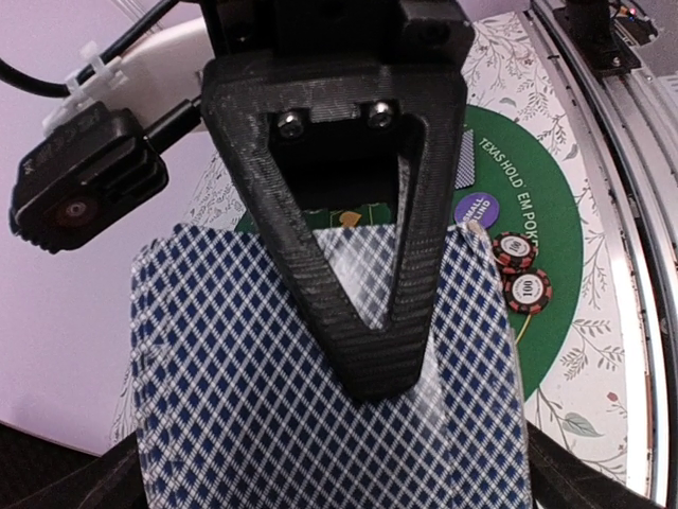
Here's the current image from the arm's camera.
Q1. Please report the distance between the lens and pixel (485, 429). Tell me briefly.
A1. Seen from the camera, pixel (485, 429) lies at a depth of 0.069 m.

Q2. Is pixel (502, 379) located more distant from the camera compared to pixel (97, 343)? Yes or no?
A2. no

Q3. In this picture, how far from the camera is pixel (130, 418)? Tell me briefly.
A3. Along the camera's viewing axis, pixel (130, 418) is 0.483 m out.

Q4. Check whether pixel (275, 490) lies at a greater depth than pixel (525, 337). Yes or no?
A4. no

